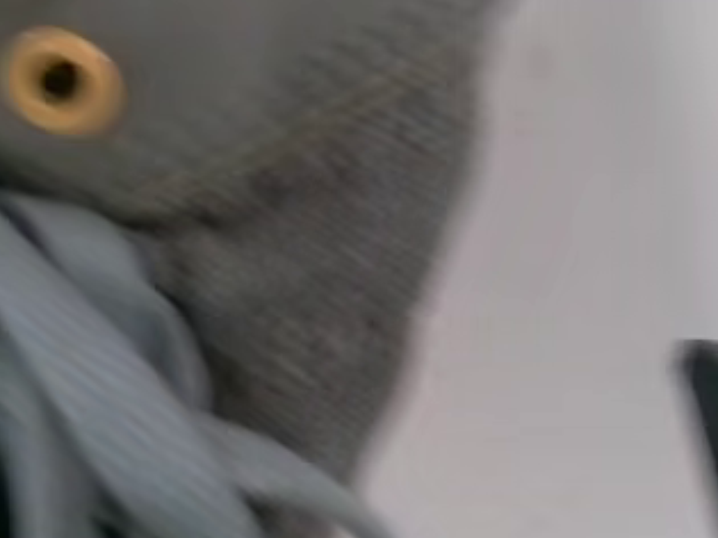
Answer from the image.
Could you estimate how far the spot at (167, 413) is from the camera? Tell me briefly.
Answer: About 2.7 in from the camera.
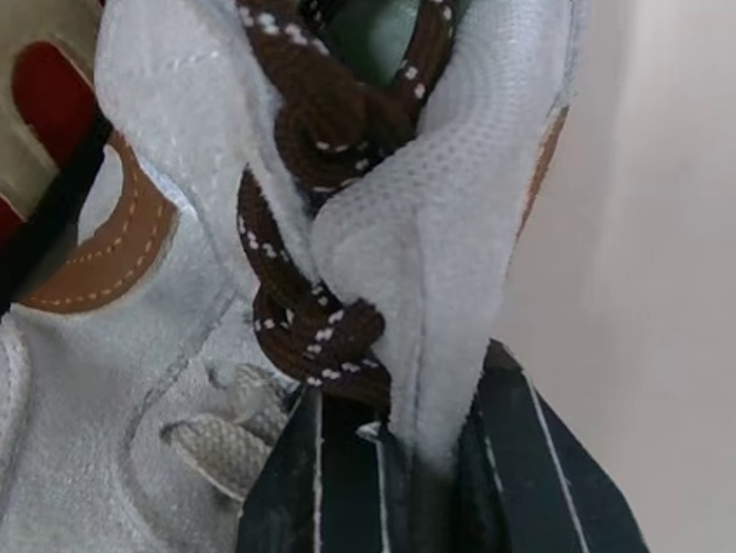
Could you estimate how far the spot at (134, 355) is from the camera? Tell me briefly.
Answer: About 3.7 in from the camera.
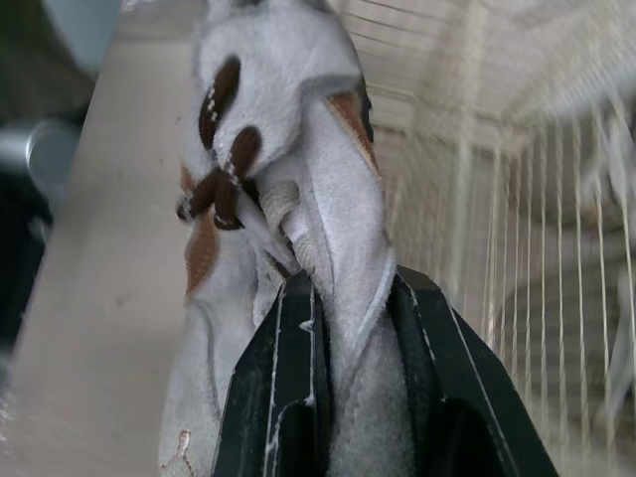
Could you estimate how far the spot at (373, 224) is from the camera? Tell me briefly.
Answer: About 2.9 in from the camera.
